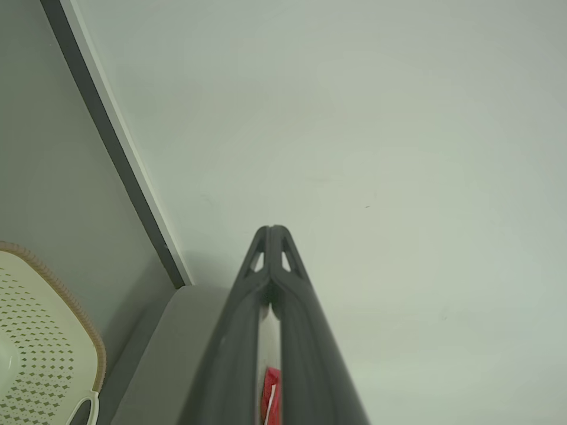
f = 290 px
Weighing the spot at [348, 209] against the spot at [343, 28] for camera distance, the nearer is the spot at [343, 28].
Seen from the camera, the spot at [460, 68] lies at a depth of 52 centimeters.
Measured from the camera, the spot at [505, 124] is 54 centimeters away.
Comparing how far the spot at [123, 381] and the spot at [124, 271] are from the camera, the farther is the spot at [124, 271].
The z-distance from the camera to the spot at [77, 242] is 57 centimeters.
